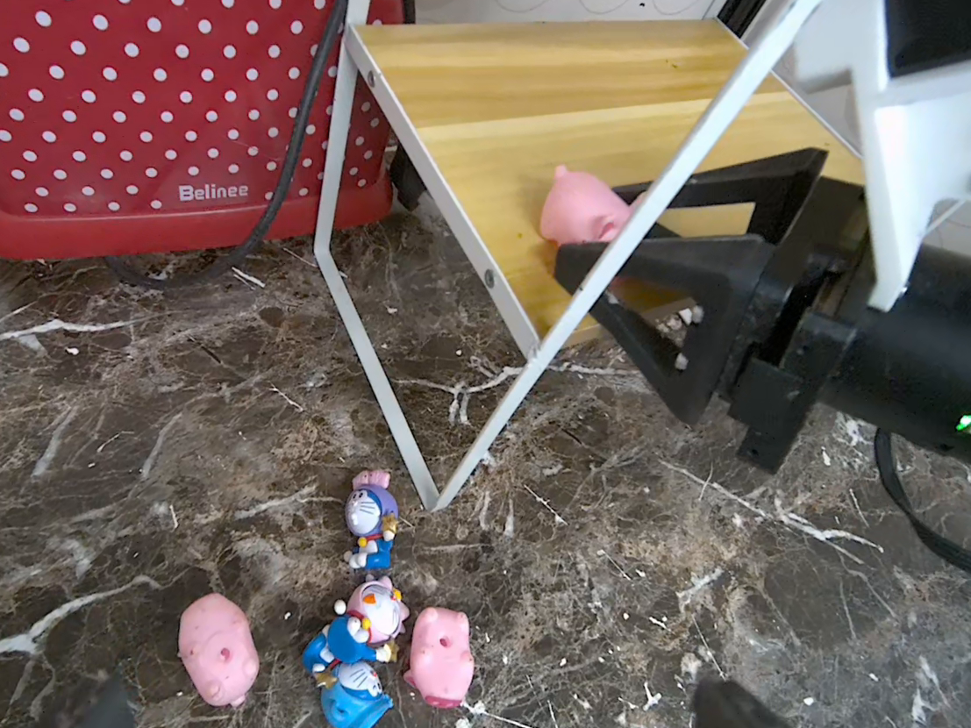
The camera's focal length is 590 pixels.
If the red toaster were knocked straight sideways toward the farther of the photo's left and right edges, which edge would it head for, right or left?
Right
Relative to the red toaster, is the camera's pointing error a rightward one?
Yes
